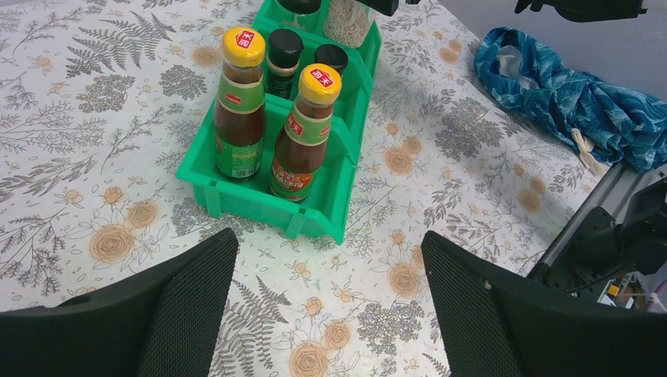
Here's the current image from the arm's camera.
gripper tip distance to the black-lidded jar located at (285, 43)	30.9 centimeters.
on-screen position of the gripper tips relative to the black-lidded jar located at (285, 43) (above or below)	Below.
